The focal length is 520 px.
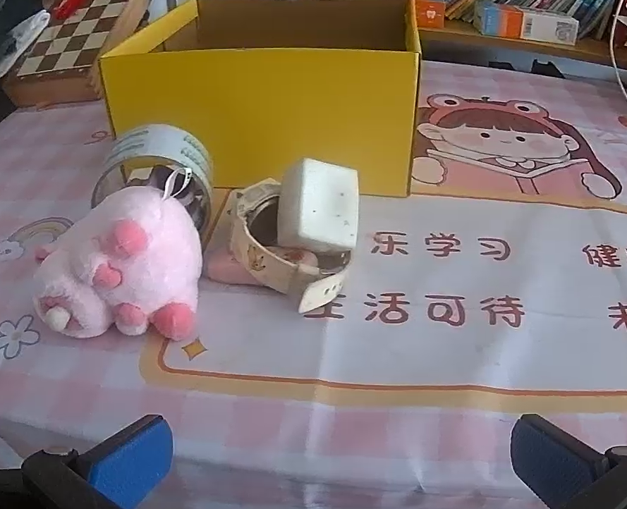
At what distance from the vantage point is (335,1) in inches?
19.88

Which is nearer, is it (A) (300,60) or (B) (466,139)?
(A) (300,60)

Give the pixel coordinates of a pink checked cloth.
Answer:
(499, 424)

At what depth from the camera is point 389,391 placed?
0.873ft

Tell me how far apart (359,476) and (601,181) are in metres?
0.36

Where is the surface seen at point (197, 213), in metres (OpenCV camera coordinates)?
(-0.075, -0.027, 0.334)

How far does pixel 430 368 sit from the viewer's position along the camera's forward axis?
278mm

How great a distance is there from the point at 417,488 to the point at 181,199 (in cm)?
22.0

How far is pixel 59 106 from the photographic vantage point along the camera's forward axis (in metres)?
0.60

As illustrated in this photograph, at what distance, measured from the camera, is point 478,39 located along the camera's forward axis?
661 millimetres

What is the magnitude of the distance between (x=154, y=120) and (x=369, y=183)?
174mm

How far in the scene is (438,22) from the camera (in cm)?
67.1

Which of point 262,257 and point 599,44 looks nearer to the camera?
point 262,257

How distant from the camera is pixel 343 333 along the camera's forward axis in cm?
30.0

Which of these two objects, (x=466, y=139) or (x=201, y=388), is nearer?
(x=201, y=388)

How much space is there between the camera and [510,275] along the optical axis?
33.4 cm

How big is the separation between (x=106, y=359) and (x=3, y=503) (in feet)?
0.76

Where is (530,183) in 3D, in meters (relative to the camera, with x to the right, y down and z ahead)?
(0.186, -0.063, 0.425)
